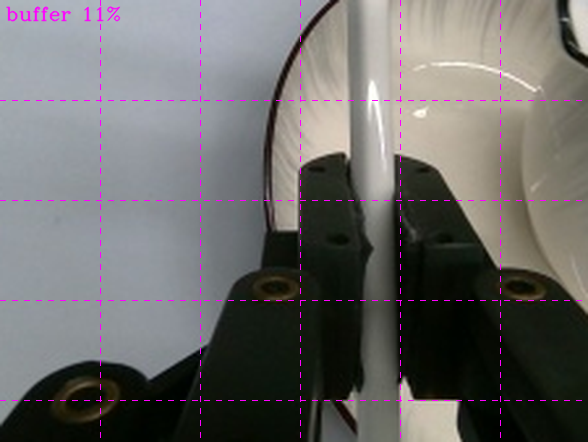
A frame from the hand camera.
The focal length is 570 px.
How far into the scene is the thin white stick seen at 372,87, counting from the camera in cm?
9.7cm
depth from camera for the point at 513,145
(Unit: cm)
19.8cm
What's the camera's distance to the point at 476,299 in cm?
7.1cm
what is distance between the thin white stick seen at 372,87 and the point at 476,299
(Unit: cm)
4.3cm
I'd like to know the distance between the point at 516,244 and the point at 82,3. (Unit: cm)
15.5cm
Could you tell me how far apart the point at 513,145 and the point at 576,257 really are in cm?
6.8cm
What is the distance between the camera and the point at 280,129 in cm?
14.4cm
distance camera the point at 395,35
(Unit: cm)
18.5cm
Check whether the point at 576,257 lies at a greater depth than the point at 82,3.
No
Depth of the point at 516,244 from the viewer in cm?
18.3cm
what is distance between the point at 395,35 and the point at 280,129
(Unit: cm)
6.7cm
